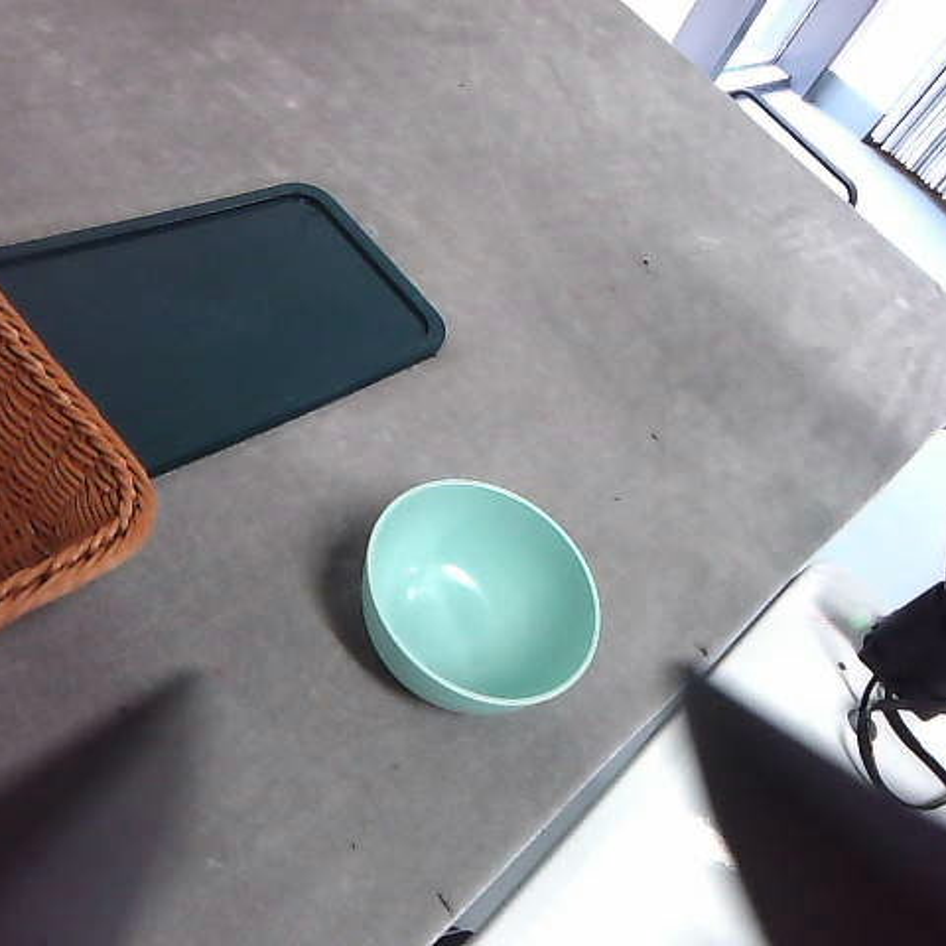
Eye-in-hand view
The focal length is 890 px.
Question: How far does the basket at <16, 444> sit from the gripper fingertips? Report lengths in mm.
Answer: ~340 mm

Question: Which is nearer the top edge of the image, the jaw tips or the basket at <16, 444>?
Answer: the basket at <16, 444>

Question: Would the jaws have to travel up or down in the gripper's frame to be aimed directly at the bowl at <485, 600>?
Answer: down

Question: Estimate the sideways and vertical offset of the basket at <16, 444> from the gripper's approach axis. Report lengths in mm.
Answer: left 190 mm, down 57 mm

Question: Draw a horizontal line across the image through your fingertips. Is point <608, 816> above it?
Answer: no

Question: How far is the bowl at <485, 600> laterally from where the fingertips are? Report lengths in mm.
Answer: right 23 mm

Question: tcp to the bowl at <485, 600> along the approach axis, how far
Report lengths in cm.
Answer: ~31.7 cm

